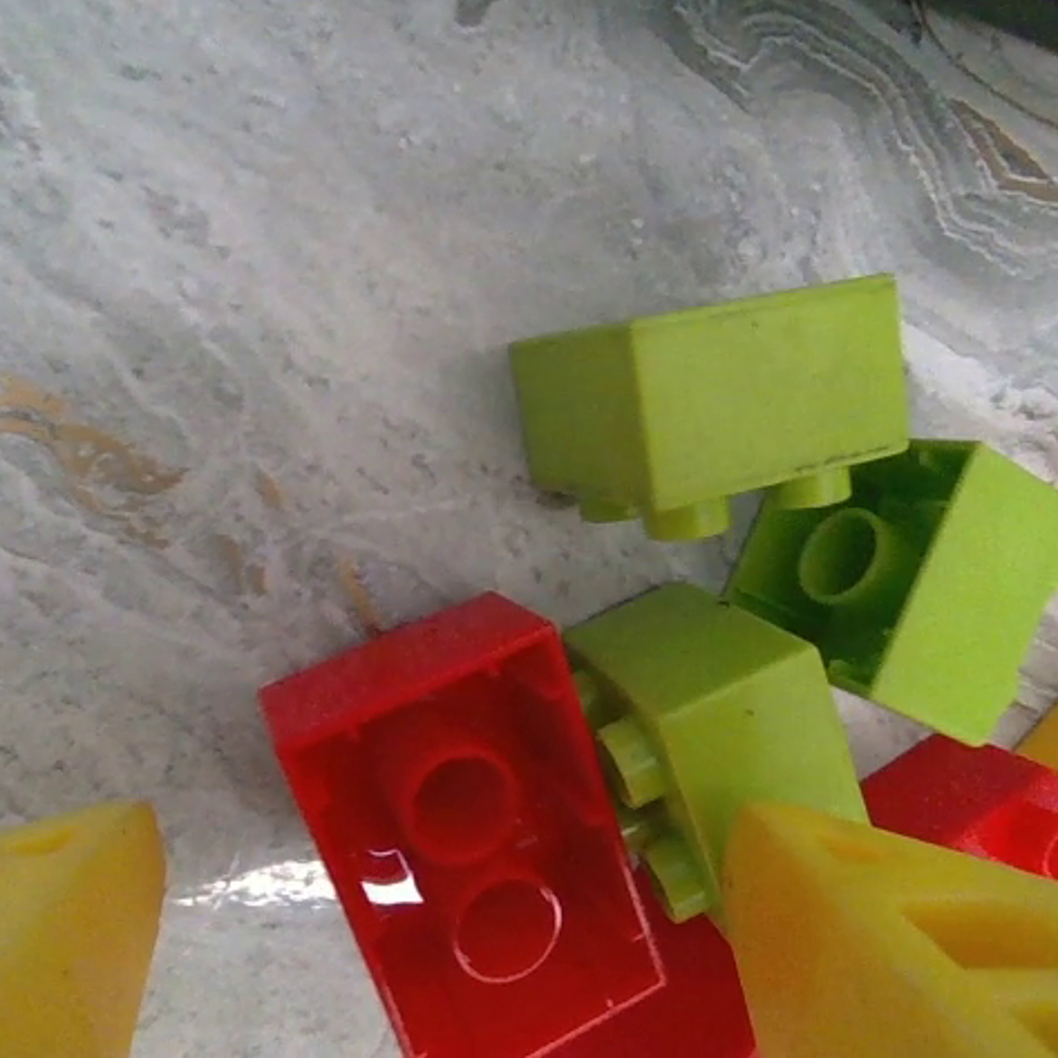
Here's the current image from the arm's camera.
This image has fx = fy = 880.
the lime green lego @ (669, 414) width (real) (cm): 2
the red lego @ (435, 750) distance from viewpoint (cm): 9
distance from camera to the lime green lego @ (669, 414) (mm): 86
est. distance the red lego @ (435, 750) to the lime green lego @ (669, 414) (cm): 4
